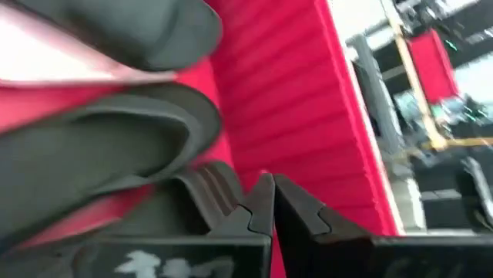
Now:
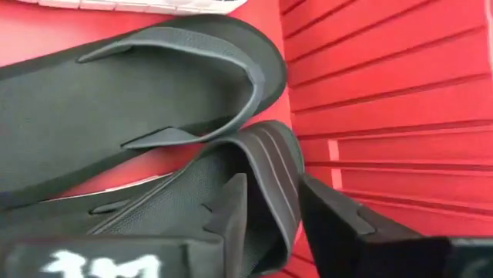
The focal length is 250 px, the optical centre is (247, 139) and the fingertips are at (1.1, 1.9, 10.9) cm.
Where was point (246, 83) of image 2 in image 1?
[185, 132]
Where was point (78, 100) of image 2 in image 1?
[46, 159]
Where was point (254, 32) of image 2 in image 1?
[193, 92]
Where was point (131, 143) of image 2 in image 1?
[90, 189]
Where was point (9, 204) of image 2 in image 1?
out of view
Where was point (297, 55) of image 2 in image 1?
[230, 105]
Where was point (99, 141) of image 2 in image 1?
[63, 190]
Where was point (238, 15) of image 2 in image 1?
[180, 80]
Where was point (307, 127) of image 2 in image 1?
[244, 162]
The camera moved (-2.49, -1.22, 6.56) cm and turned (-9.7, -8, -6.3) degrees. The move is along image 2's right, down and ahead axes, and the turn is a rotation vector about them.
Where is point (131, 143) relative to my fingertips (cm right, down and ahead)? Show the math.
Same point in image 1: (90, 189)
Lens distortion: small, but there's too little parallax to triangulate reliably
Depth ~ 18.7 cm
Right of the camera = (x - centre x) * depth / focal length = (131 - 247) * 18.7 / 250 = -8.7 cm
Down from the camera = (y - centre y) * depth / focal length = (143 - 139) * 18.7 / 250 = 0.3 cm
From the fingertips = (right, down, depth) - fingertips = (-8.7, 0.3, 18.7) - (1.1, 1.9, 10.9) = (-9.8, -1.6, 7.8) cm
Would closing now pinch that exact spot? no
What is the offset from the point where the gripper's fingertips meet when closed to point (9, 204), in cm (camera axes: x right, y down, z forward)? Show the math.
Same point in image 1: out of view, so can't triangulate
Depth ~ 14.7 cm
Right of the camera ~ -14.2 cm
Down from the camera ~ 3.9 cm
From the fingertips = (right, down, depth) - fingertips = (-14.2, 3.9, 14.7) - (1.1, 1.9, 10.9) = (-15.3, 2.0, 3.8) cm
Would closing now pinch that exact spot? no
